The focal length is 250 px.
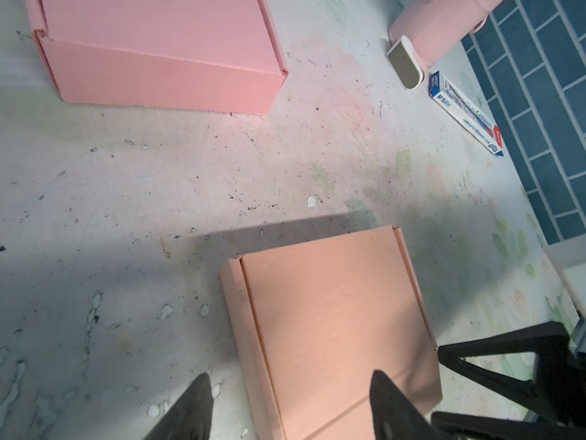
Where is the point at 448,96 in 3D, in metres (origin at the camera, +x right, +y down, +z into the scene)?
(0.255, -0.186, 0.425)

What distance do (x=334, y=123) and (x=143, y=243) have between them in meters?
0.225

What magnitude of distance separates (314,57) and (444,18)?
202 millimetres

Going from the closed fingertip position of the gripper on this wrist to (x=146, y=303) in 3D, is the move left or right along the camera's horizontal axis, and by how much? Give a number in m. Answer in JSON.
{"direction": "left", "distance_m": 0.089}

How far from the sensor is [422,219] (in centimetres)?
31.8

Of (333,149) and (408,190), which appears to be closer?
(333,149)

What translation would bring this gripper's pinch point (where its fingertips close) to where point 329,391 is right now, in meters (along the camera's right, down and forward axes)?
(0.024, 0.038, 0.052)

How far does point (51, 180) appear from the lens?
14.7 cm

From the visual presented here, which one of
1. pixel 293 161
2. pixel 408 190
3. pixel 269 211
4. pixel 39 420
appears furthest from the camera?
pixel 408 190

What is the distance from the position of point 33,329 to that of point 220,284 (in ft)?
0.322

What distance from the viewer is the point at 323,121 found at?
281 mm

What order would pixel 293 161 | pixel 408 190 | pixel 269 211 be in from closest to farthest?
pixel 269 211
pixel 293 161
pixel 408 190

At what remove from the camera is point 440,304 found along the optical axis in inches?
11.28

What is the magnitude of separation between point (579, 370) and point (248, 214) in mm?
244

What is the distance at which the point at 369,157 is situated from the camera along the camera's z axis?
0.991 ft

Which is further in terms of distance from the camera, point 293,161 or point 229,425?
point 293,161

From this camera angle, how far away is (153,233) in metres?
0.164

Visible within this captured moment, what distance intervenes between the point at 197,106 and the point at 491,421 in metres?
0.276

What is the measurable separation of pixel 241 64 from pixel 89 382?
0.211 metres

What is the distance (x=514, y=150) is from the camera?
1.929 feet

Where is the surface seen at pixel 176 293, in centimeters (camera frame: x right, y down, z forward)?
(-7.7, 4.6, 15.9)

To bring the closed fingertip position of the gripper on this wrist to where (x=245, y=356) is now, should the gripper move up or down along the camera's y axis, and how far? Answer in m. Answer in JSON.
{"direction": "down", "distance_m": 0.021}

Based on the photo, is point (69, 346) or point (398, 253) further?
point (398, 253)

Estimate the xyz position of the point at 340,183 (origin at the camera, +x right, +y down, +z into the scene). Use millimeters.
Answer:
(50, -34, 265)

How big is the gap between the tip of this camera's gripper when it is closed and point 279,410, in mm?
51

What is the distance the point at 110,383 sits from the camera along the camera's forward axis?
12.9 centimetres

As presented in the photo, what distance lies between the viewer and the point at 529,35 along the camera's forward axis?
0.555 metres
